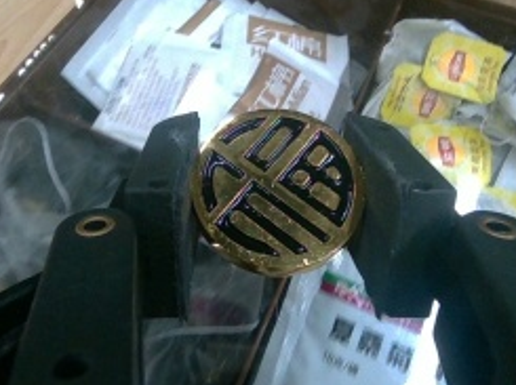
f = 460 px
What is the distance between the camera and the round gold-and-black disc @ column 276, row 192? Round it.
It's about 9 centimeters away.
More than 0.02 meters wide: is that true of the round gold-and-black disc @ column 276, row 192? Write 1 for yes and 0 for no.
1
